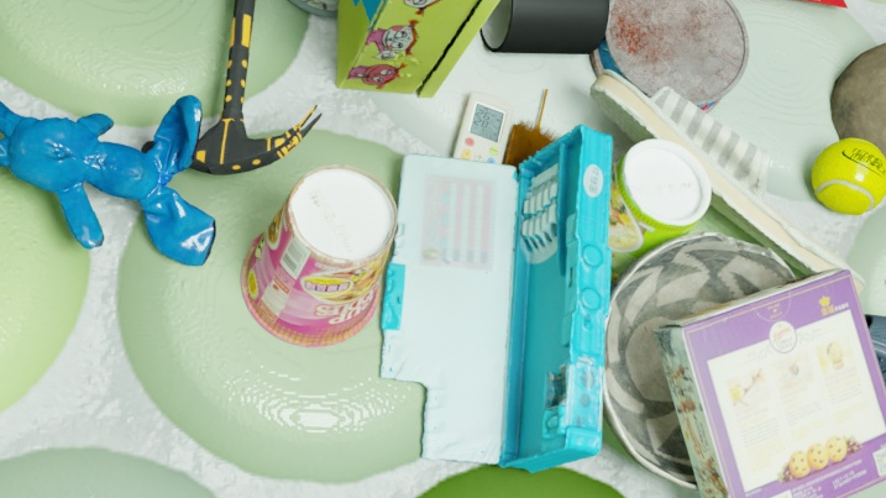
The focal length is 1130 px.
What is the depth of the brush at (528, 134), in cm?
90.3
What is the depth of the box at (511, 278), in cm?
79.3
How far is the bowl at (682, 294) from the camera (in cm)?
81.4
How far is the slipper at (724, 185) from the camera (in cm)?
90.4
